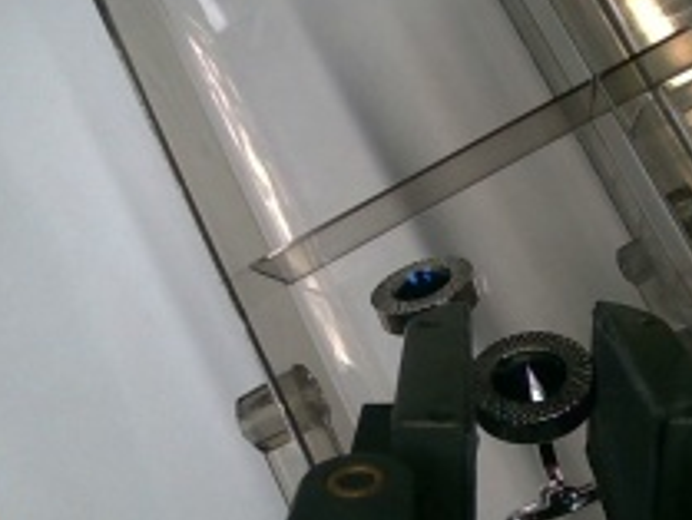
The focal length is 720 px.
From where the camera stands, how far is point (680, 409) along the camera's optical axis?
69 millimetres

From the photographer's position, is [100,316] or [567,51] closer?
[567,51]

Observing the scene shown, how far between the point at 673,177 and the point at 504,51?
89 mm

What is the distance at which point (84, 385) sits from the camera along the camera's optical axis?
22.1 centimetres

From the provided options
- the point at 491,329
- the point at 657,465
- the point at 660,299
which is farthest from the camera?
the point at 491,329

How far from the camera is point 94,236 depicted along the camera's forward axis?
228 millimetres

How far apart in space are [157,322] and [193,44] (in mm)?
84

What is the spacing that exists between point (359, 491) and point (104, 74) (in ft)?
0.658

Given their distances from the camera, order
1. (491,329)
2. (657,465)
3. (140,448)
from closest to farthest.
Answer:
(657,465)
(491,329)
(140,448)

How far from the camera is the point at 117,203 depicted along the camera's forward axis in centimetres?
22.8

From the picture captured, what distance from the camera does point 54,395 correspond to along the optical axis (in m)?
0.223

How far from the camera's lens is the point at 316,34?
8.73 inches

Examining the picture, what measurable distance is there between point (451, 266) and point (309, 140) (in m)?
0.121

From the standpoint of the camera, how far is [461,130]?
0.205m

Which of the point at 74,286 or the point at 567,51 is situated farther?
the point at 74,286

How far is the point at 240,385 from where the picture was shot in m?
0.209

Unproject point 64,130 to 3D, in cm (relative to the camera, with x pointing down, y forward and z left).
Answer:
(-3.8, 23.7, 8.3)

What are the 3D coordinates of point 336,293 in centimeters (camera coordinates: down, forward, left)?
(1.0, 20.6, 0.2)

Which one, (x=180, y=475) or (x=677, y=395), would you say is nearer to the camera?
(x=677, y=395)

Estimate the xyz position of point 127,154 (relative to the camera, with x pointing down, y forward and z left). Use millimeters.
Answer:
(-31, 230, 63)

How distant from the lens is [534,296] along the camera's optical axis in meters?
0.191

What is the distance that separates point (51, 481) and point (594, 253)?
0.167 m

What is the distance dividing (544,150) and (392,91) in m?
0.048
